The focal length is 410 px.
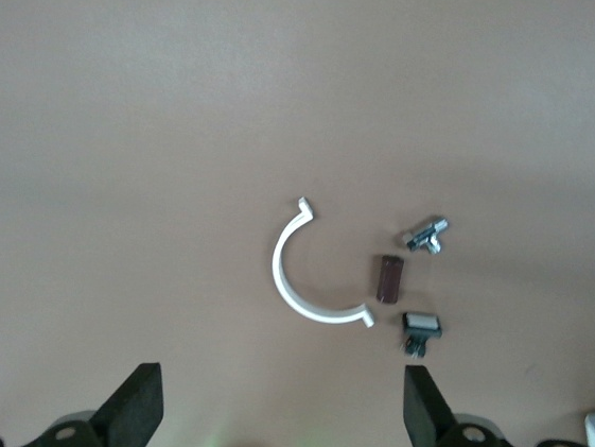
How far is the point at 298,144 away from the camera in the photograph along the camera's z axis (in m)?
0.529

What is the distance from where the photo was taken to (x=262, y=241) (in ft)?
1.869

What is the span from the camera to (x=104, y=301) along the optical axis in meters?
0.621

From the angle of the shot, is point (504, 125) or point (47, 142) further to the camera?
point (47, 142)

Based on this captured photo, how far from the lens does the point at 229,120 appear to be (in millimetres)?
531

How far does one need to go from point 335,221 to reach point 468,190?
17.5 centimetres

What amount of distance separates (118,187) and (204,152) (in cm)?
13.4

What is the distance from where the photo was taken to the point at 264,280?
0.584 m

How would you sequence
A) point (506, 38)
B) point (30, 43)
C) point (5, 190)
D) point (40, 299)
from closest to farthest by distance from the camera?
point (506, 38) < point (30, 43) < point (5, 190) < point (40, 299)

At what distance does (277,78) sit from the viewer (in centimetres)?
51.1

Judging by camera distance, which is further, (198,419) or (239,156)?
(198,419)

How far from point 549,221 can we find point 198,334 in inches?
20.26

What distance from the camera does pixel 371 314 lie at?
58.1 cm

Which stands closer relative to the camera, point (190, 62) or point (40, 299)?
point (190, 62)

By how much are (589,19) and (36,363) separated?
2.966 ft

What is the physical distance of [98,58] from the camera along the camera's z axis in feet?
1.732

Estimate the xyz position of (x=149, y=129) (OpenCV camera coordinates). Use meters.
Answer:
(-0.194, -0.123, 0.545)

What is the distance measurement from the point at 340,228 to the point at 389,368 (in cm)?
22.8

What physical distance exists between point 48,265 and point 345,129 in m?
0.478

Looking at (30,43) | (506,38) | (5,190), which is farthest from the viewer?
(5,190)

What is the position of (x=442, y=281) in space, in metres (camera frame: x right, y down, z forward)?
(0.200, 0.080, 0.556)

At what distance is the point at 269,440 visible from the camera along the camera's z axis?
2.158 feet

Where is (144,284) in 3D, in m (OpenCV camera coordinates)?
(-0.224, 0.089, 0.606)
